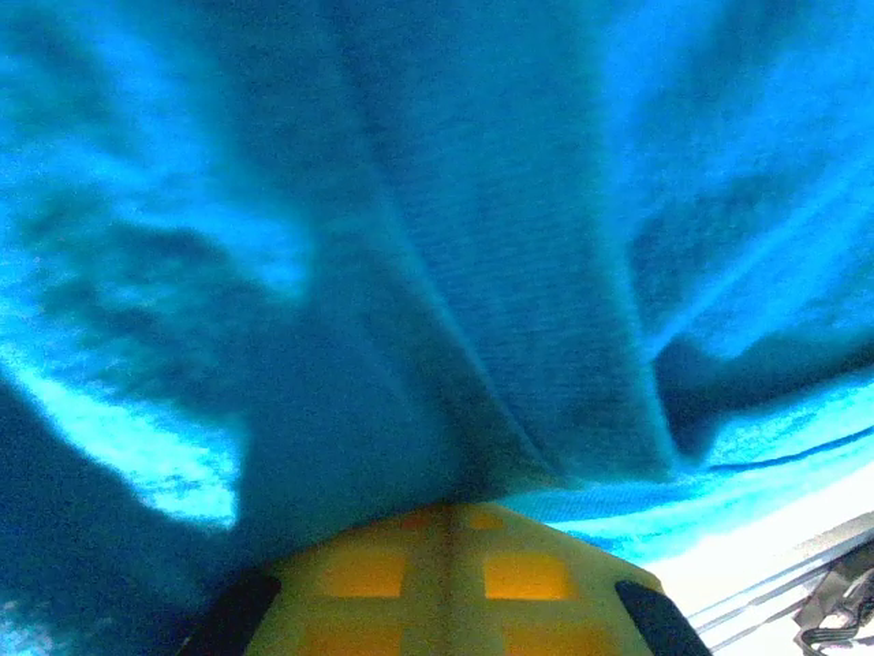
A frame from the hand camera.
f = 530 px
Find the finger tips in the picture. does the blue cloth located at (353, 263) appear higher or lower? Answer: Higher.
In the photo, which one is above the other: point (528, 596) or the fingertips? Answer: The fingertips.
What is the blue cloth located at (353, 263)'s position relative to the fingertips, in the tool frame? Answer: 0.01 metres left, 0.05 metres up, 0.00 metres back.
